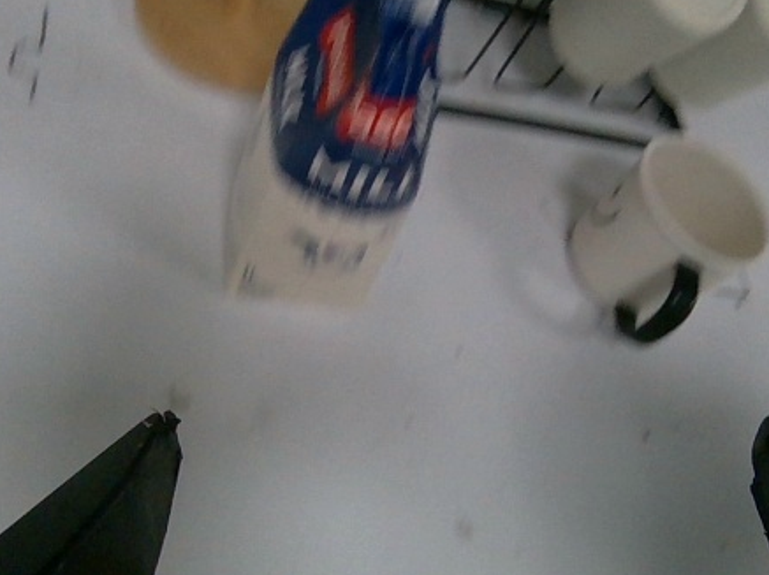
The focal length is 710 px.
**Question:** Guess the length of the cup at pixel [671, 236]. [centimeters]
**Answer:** 11.9 centimeters

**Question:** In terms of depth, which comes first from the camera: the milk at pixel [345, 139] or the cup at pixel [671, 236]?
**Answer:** The milk

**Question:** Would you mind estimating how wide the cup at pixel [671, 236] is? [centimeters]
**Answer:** 7.8 centimeters

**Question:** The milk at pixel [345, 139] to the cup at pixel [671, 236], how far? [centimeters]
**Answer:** 21.8 centimeters

